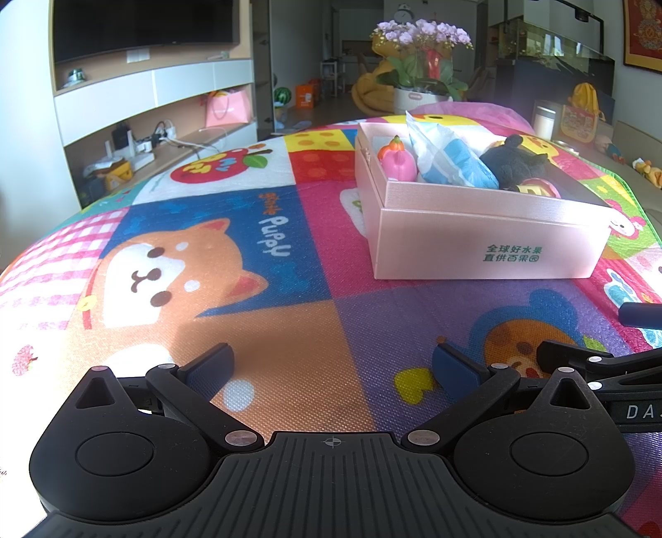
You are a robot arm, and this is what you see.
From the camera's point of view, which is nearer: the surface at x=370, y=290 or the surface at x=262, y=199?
the surface at x=370, y=290
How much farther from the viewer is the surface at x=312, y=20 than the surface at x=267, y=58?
1.56 m
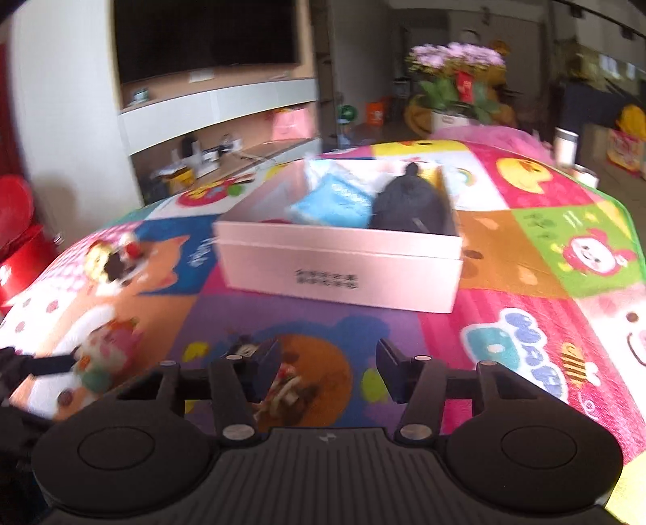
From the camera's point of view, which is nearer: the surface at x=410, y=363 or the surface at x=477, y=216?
the surface at x=410, y=363
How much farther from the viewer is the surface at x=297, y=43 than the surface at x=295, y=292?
1.65 m
